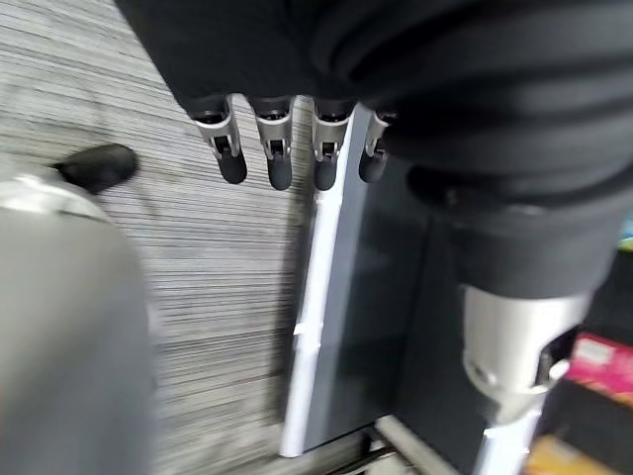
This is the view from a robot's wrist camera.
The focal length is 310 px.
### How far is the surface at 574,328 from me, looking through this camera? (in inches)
Maybe 2.3 in.

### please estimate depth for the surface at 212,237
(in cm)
65.3 cm from the camera.

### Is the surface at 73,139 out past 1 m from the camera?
No.

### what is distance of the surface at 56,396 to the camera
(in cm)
The camera is 14.1 cm from the surface at 56,396.

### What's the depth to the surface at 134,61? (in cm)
It's about 51.8 cm away.

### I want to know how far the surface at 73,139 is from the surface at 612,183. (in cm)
Best guess: 65.8 cm.

